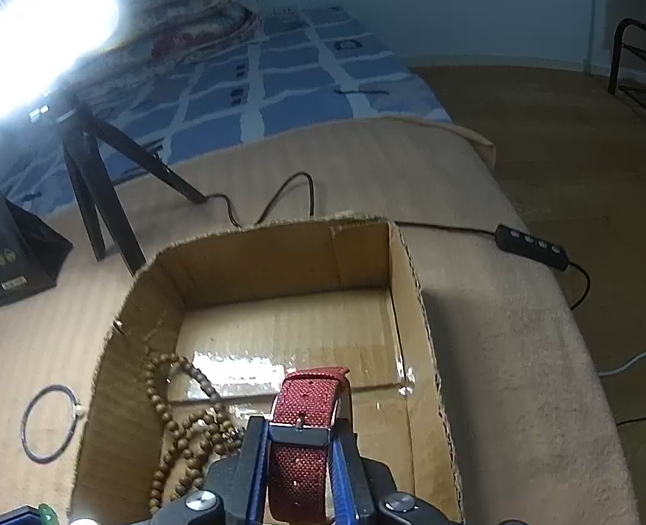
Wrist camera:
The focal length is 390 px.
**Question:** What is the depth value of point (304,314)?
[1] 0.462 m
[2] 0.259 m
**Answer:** 2

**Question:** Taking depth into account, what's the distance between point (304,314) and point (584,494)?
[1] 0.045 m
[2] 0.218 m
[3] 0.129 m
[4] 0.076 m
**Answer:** 2

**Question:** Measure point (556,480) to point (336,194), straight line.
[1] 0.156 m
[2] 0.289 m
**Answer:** 2

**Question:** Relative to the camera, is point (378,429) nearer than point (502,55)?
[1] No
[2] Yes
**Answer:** 2

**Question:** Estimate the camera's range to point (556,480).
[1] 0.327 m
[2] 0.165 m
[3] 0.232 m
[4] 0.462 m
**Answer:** 2

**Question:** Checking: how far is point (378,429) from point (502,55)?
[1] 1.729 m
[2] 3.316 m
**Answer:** 1

